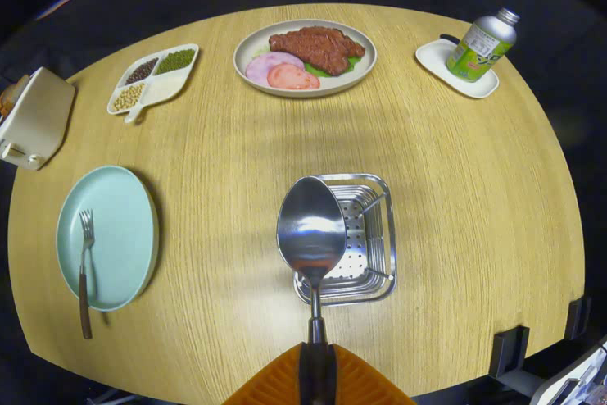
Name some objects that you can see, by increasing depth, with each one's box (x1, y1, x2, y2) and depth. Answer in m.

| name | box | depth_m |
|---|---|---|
| light blue plate | [57, 166, 158, 312] | 0.280 |
| metal wire basket | [294, 173, 396, 305] | 0.285 |
| cooked meat steak | [270, 26, 365, 76] | 0.286 |
| tomato slice | [268, 63, 320, 89] | 0.294 |
| white divided dish | [106, 43, 199, 124] | 0.299 |
| white divided dish | [233, 19, 377, 98] | 0.307 |
| white divided dish | [415, 39, 500, 99] | 0.316 |

